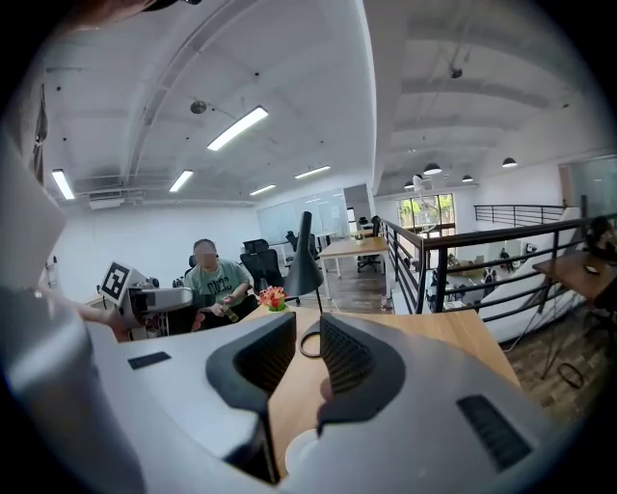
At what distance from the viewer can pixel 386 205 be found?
6106mm

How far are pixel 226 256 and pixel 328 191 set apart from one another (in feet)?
14.962

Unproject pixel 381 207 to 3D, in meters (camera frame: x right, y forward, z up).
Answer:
(3.280, 6.186, 1.658)

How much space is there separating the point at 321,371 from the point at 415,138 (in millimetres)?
5458

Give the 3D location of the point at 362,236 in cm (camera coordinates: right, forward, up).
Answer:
(84.4, 223.0, 11.3)

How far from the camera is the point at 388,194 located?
5.910 m

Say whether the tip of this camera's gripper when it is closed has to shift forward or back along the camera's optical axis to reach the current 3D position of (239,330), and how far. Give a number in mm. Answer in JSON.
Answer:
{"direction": "back", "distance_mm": 45}

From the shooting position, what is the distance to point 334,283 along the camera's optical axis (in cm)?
278.7

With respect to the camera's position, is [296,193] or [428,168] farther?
[296,193]

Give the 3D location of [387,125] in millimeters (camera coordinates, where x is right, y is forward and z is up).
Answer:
(825, 1190, 1262)

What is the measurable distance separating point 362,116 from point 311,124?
128.7cm

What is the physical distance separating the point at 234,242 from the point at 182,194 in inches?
101.83

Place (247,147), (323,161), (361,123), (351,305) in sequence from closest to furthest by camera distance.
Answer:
1. (351,305)
2. (361,123)
3. (247,147)
4. (323,161)

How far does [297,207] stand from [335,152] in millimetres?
2506

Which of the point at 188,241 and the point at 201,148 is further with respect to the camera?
the point at 188,241

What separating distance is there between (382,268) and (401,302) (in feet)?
4.499

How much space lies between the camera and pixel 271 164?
15.722 feet

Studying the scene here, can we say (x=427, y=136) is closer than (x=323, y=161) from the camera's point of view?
Yes

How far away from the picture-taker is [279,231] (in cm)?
579.2

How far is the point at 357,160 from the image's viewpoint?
4640 mm

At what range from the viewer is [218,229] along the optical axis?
4925 millimetres

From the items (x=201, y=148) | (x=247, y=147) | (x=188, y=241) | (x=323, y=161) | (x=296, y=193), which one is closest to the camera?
(x=201, y=148)

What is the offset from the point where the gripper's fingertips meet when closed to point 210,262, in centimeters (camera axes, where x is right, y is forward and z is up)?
(-85.2, 100.5, -11.1)

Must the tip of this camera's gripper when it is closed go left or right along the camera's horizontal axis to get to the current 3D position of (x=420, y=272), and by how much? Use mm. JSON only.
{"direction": "right", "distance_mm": 788}

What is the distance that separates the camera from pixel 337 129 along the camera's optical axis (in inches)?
131.90

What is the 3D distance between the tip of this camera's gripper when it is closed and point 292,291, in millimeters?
353

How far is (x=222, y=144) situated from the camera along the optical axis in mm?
1887
